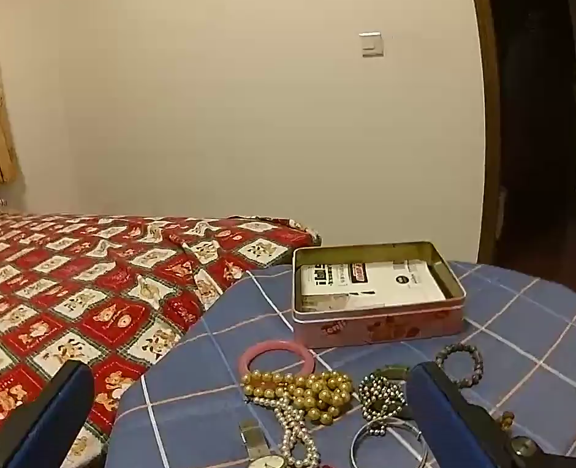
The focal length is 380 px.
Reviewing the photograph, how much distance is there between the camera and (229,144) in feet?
5.684

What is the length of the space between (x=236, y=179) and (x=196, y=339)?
56.28 inches

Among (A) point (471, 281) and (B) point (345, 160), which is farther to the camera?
(B) point (345, 160)

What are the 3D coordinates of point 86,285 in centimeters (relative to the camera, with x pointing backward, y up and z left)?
(-57.1, -8.6, 34.1)

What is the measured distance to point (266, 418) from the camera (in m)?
0.309

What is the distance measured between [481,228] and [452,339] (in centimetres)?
123.5

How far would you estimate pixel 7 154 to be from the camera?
1702mm

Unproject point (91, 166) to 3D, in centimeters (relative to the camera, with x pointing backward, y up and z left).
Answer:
(-213.9, 44.3, 123.4)

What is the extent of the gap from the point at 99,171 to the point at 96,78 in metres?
0.588

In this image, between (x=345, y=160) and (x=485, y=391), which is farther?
(x=345, y=160)

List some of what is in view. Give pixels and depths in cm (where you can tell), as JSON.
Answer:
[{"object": "pearl strand", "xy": [298, 437]}, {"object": "pink bangle", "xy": [277, 358]}, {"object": "watch", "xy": [265, 458], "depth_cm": 25.7}]

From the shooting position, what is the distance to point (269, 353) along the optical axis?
0.397 m

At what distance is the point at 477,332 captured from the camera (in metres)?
0.388

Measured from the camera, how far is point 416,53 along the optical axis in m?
1.287

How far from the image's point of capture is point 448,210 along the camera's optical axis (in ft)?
4.828

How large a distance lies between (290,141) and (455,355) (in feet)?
4.521

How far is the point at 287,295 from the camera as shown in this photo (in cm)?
49.9

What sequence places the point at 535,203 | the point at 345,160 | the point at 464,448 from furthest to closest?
the point at 535,203, the point at 345,160, the point at 464,448
